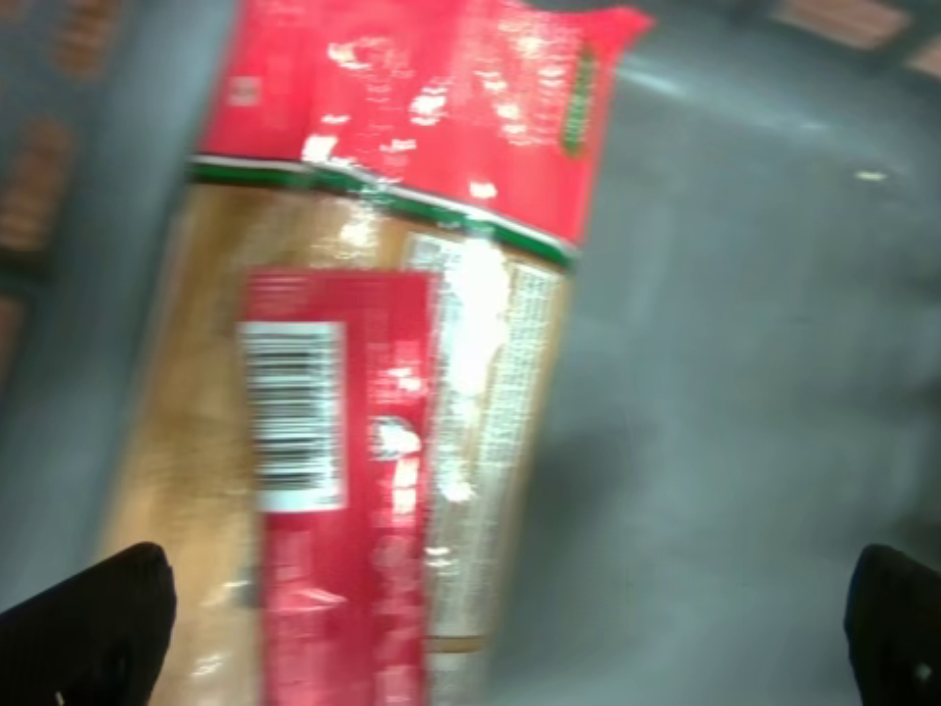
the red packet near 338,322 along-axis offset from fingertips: 3 cm
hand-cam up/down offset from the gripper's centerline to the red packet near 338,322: up 3 cm
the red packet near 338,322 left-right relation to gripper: left
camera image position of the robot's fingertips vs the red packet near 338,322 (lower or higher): lower
